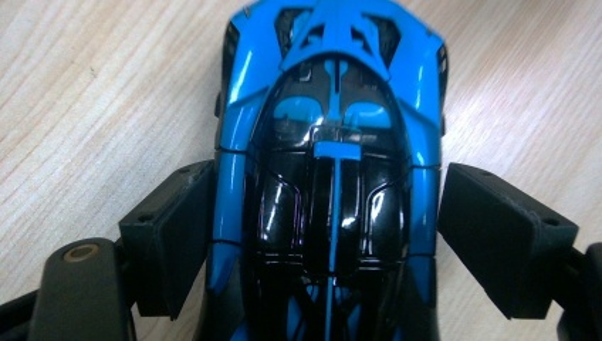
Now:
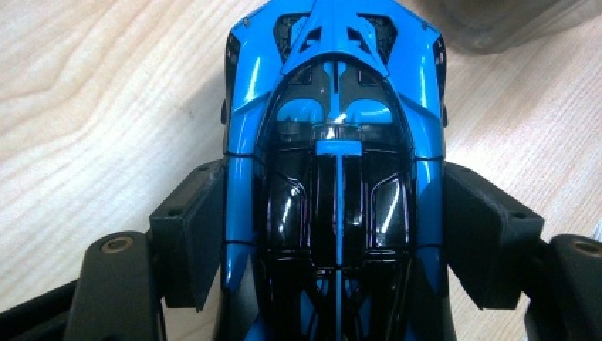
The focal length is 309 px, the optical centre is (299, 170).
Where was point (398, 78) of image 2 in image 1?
moved
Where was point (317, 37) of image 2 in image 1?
moved
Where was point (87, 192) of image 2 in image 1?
out of view
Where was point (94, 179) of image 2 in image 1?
out of view
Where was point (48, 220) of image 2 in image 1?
out of view
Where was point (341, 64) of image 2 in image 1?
moved
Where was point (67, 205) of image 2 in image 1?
out of view
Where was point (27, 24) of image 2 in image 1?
out of view
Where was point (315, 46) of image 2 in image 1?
moved
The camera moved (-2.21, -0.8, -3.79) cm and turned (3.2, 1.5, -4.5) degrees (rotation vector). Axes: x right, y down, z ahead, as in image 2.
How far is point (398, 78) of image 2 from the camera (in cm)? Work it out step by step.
In image 1: it moved, so can't triangulate
Depth ≈ 8.9 cm
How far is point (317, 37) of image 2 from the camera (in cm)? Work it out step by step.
In image 1: it moved, so can't triangulate
Depth ≈ 9.2 cm
